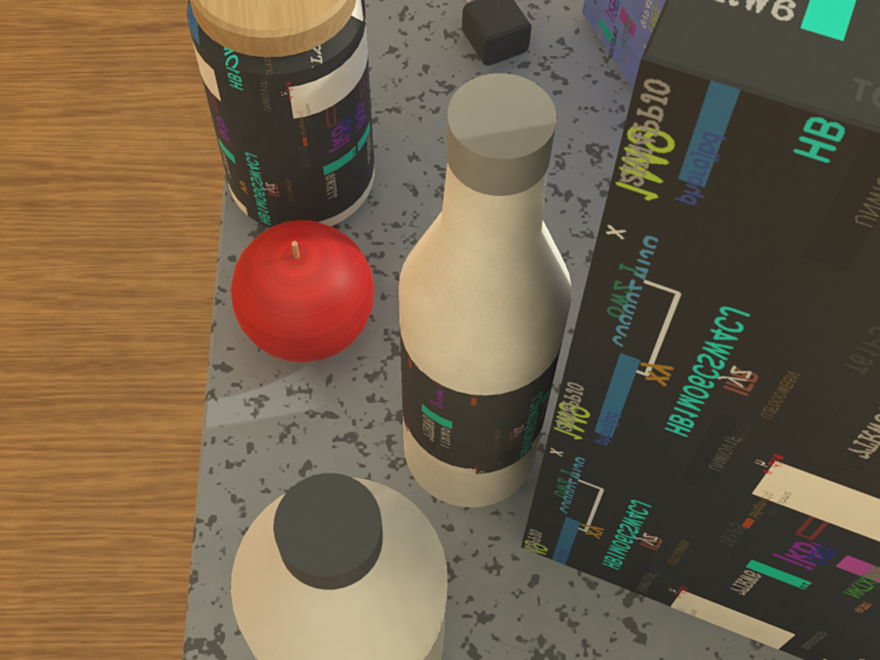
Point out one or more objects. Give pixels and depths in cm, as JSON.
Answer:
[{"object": "bottle", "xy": [484, 301], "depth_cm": 36.2}]

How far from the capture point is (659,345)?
310mm

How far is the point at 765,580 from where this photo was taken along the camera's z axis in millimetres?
418

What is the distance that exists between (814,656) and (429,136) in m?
0.31

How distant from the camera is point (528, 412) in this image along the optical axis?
430 millimetres

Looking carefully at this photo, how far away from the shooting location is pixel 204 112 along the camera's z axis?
1.68 metres

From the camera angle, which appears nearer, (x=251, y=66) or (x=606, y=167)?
(x=251, y=66)

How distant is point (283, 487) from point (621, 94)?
28.0 cm

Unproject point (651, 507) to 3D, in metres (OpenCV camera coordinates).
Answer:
(0.075, 0.063, 0.403)

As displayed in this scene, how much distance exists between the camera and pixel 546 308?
37.6cm

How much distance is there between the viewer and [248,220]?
57.3cm

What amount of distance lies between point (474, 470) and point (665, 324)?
17.9 cm

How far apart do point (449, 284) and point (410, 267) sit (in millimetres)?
26

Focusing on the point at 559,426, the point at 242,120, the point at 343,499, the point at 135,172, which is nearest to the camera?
the point at 343,499

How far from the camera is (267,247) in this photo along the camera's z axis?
49.7 centimetres

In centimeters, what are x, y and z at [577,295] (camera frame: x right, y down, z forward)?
(6.7, -1.7, 55.5)

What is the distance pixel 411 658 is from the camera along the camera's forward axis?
351 mm

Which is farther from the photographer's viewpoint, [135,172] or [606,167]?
[135,172]
